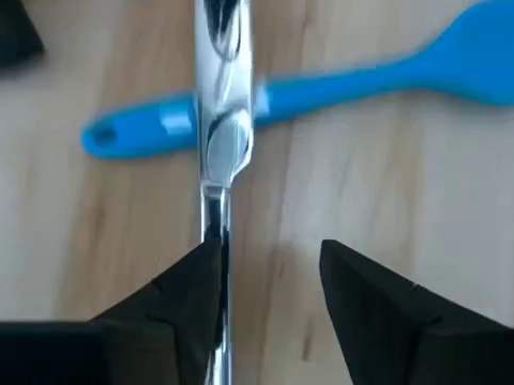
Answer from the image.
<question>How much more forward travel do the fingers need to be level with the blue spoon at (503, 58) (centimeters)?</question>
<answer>Roughly 5.0cm ahead of the tips.</answer>
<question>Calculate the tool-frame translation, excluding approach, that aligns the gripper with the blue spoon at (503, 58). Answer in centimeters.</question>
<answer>Shift 9.3cm right and 5.8cm up.</answer>
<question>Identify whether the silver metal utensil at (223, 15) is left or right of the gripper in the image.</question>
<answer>The answer is left.</answer>
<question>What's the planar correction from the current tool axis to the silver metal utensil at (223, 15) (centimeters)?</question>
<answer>It's 1.6cm left and 7.0cm up.</answer>
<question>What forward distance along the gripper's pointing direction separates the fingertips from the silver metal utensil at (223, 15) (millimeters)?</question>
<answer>Close to 30mm.</answer>
